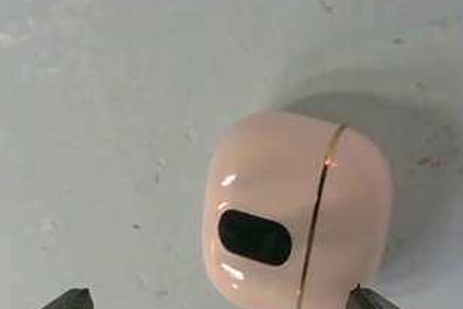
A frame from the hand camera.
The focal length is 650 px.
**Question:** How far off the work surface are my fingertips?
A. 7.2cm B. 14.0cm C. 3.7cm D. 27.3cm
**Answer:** C

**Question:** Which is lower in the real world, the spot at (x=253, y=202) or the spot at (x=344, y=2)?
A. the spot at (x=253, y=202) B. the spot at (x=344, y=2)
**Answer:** B

